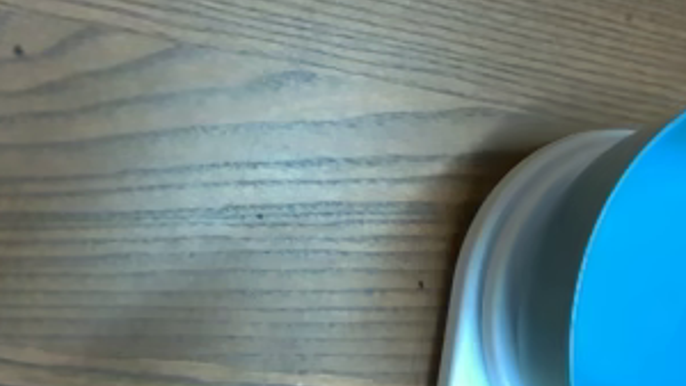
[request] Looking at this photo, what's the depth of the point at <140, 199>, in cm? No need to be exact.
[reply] approximately 28 centimetres
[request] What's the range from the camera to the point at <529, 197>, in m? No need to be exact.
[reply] approximately 0.28 metres
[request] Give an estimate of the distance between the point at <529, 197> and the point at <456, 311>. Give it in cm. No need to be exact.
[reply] approximately 5 centimetres
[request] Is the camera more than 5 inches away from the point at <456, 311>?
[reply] yes
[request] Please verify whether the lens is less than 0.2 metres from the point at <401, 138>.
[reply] no
